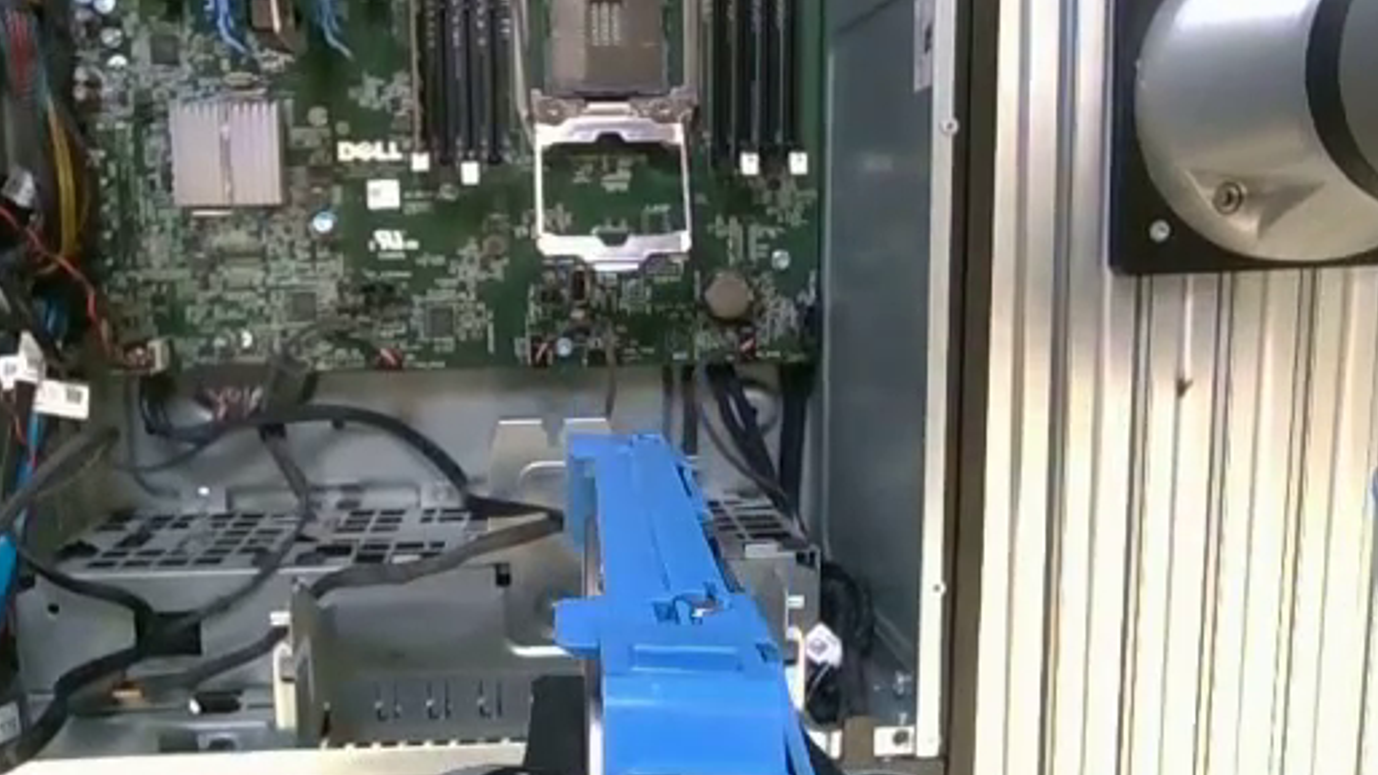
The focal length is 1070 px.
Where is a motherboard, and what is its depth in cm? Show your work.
Location: (446, 33)
Edge pixels: (73, 52), (819, 52)
Span in the image = 819 - 73 = 746 px
Physical span ~ 31.1 cm
Depth = focal length * physical span / span in the image = 1070 * 31.1 / 746 = 44.6 cm
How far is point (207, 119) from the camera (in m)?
0.436
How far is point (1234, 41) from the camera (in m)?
0.431
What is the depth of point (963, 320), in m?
0.317
